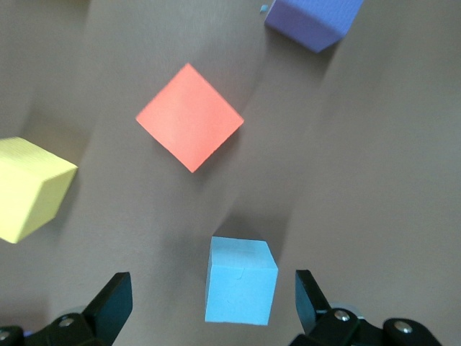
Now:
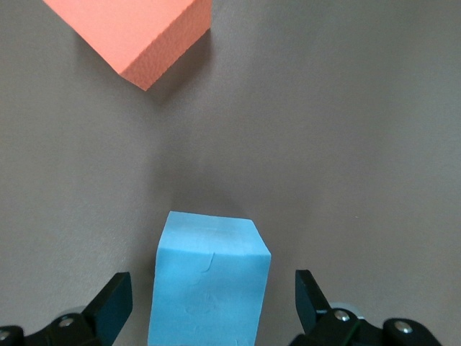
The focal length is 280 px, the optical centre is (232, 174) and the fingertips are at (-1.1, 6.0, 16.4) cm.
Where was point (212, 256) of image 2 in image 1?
[243, 269]
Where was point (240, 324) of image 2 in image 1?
[260, 310]
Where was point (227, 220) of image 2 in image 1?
[250, 242]
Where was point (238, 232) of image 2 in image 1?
[257, 252]
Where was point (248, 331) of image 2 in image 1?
[264, 314]
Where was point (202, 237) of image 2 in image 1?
[235, 257]
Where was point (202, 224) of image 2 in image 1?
[234, 246]
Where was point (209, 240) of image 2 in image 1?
[240, 259]
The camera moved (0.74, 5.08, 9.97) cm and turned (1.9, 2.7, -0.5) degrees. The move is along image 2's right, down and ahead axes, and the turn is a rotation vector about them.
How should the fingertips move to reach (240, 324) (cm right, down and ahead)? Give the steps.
In image 1: (260, 310)
Lens distortion: small
Corrected for the turn = (260, 310) rotated by (-1.9, -2.7, 0.5) degrees = (246, 321)
Parallax in x = 246 - 240 = 6 px, too small to triangulate
Depth by eye ≈ 14.6 cm
Right of the camera = (x - centre x) · depth / focal length = (240 - 232) · 14.6 / 280 = 0.4 cm
Down from the camera = (y - centre y) · depth / focal length = (324 - 174) · 14.6 / 280 = 7.8 cm
From the fingertips = (right, down, depth) - fingertips = (0.4, 7.8, 14.6) - (-1.1, 6.0, 16.4) = (1.5, 1.8, -1.8) cm
If I closed now, would that point be between the fingertips? maybe
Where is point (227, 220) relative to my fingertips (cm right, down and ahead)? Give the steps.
In image 1: (250, 242)
Lens distortion: small
Corrected for the turn = (250, 242) rotated by (-1.9, -2.7, 0.5) degrees = (236, 252)
Parallax in y = 252 - 220 = 32 px
Pixels from centre = 252 - 174 = 78 px
Depth = (focal length · move down - pixels from centre · move ahead) / parallax = (280 · 5.08 - 78 · 9.97) / 32 = (1422.4 - 777.66) / 32 = 644.74 / 32 = 20.1 cm
Right of the camera = (x - centre x) · depth / focal length = (227 - 232) · 20.1 / 280 = -0.4 cm
Down from the camera = (y - centre y) · depth / focal length = (220 - 174) · 20.1 / 280 = 3.3 cm
From the fingertips = (right, down, depth) - fingertips = (-0.4, 3.3, 20.1) - (-1.1, 6.0, 16.4) = (0.7, -2.7, 3.7) cm
If I closed now, would that point be between the fingertips? no
